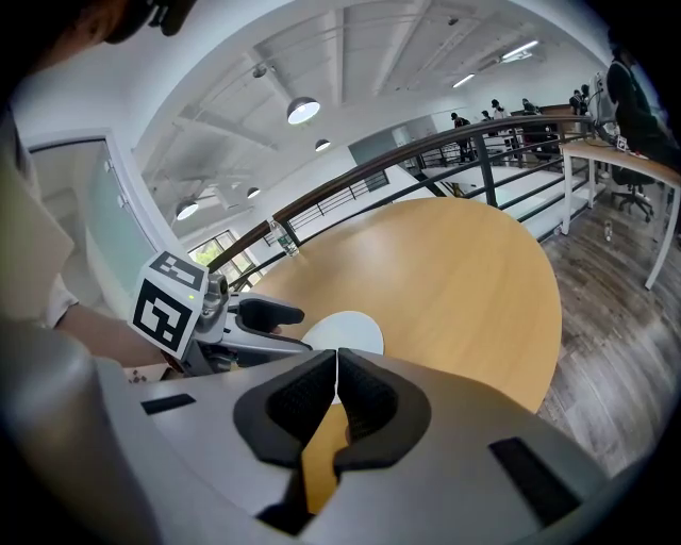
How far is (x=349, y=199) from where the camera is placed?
5.945 metres

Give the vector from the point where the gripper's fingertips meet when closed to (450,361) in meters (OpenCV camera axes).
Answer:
(0.131, 0.051, 0.038)

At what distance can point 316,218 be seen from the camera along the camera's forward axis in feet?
20.036

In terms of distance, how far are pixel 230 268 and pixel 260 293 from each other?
5.971 m

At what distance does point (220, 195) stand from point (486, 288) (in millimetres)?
4878

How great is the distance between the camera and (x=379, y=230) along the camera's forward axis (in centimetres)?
53.5

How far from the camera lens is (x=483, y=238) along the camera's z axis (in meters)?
0.256

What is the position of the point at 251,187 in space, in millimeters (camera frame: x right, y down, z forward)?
(-3285, -3007, 5201)

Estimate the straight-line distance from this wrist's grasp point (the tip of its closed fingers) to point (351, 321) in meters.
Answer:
0.163

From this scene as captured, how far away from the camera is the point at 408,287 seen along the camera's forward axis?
26.9cm

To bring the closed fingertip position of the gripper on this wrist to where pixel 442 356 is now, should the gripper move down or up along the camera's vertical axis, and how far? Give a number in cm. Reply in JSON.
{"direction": "down", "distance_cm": 4.9}

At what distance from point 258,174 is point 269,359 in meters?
6.860

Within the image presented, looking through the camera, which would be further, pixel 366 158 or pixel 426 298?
pixel 366 158

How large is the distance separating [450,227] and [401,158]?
24.32 inches

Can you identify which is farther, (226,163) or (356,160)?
(356,160)

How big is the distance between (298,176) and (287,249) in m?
6.001

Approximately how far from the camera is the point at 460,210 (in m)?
0.380

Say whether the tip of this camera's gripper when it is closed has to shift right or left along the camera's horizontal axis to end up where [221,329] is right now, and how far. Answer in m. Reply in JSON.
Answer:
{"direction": "left", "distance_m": 0.109}

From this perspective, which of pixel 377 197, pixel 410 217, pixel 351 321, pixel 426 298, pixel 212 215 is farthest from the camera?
pixel 377 197

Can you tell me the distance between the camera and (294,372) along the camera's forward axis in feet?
0.233

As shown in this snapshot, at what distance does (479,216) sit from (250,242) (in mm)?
1109

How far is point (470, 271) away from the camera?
0.220 m

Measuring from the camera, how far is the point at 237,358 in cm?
13.9

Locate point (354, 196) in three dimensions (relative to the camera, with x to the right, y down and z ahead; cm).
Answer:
(58.1, -278.5, 589.1)

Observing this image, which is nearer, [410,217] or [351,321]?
[351,321]

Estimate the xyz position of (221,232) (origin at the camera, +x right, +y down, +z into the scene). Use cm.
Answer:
(-438.9, -133.7, 514.1)

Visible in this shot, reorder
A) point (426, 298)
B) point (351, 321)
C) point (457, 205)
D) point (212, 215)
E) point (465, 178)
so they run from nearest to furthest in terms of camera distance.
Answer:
point (426, 298)
point (351, 321)
point (457, 205)
point (465, 178)
point (212, 215)
